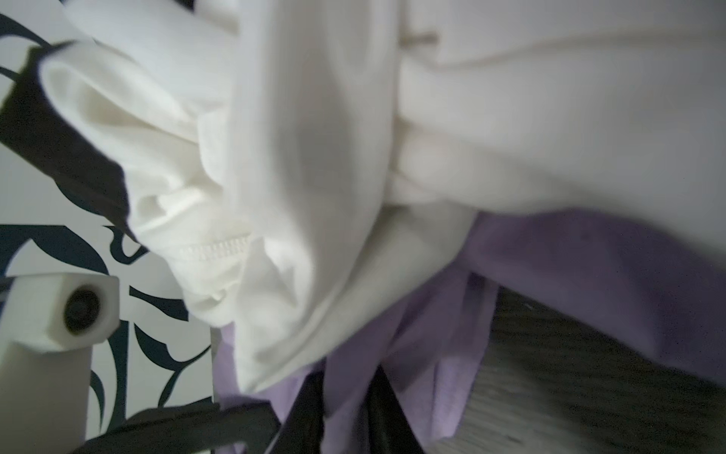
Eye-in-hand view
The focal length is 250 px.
Under 240 millimetres from the camera, the spot at pixel (x=173, y=345)? Yes or no?
no
Is it the spot at pixel (x=58, y=336) or the spot at pixel (x=123, y=129) that's closer to the camera?
spot at pixel (x=123, y=129)
Depth of the spot at pixel (x=89, y=56) from the viewer? I need it in mm. A rough figure will do. Number only.
65
